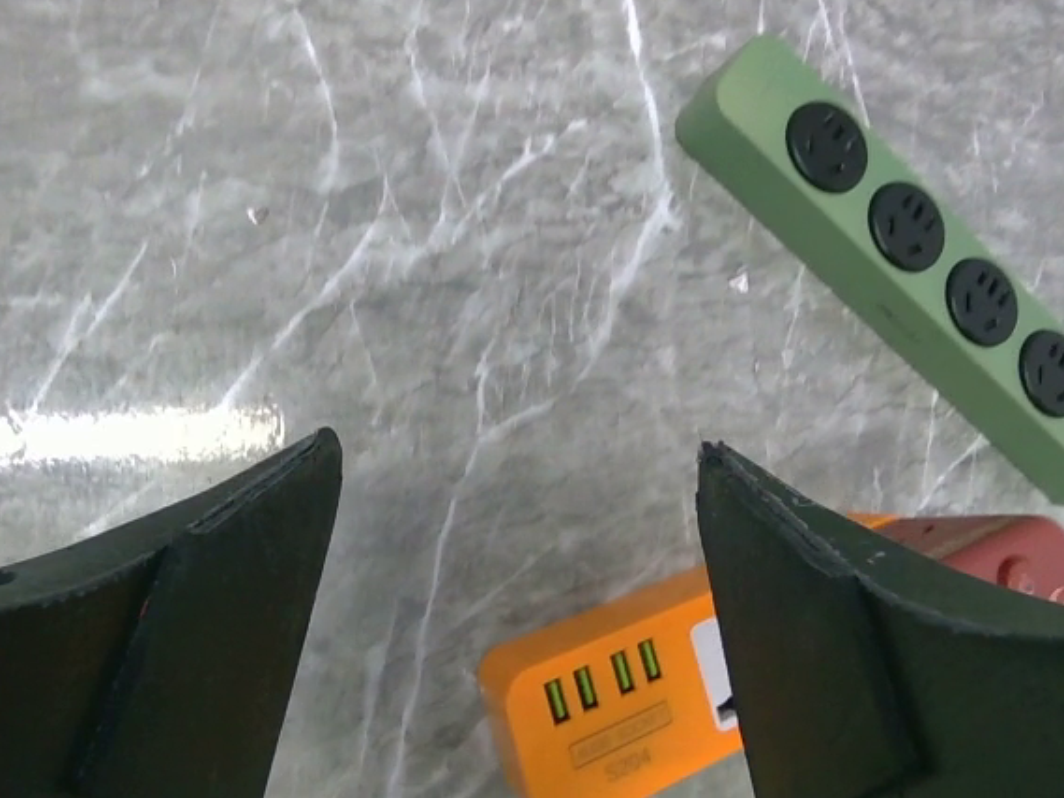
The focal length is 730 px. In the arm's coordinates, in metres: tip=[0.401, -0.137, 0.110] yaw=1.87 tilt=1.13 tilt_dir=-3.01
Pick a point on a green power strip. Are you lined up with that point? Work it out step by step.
Green power strip: at (775, 135)
Where the gripper would land if it went straight down: (427, 482)
Gap right in the picture ≈ 0.116 m
Gap up in the picture ≈ 0.129 m
Picture right, in the arm's axes = (cos(yaw), sin(yaw)) = (cos(1.87), sin(1.87)) = (-0.295, 0.956)
Picture up, in the arm's axes = (-sin(yaw), cos(yaw)) = (-0.956, -0.295)
Move = gap right × picture right + gap up × picture up = 0.116 × (-0.295, 0.956) + 0.129 × (-0.956, -0.295) = (-0.158, 0.073) m
New position = tip + move = (0.401, -0.137) + (-0.158, 0.073) = (0.243, -0.064) m
Distance to move = √((-0.158)² + 0.073²) = 0.174 m
Lined up (within 0.02 m)? 0.174 ≥ 0.02, so no
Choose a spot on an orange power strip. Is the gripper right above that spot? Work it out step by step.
Orange power strip: at (608, 701)
Where the gripper would land if it went straight down: (427, 482)
Gap right in the picture ≈ 0.050 m
Gap up in the picture ≈ -0.063 m
Picture right, in the arm's axes = (cos(yaw), sin(yaw)) = (cos(1.87), sin(1.87)) = (-0.295, 0.956)
Picture up, in the arm's axes = (-sin(yaw), cos(yaw)) = (-0.956, -0.295)
Move = gap right × picture right + gap up × picture up = 0.050 × (-0.295, 0.956) + (-0.063) × (-0.956, -0.295) = (0.045, 0.066) m
New position = tip + move = (0.401, -0.137) + (0.045, 0.066) = (0.446, -0.071) m
Distance to move = √(0.045² + 0.066²) = 0.080 m
Lined up (within 0.02 m)? 0.080 ≥ 0.02, so no
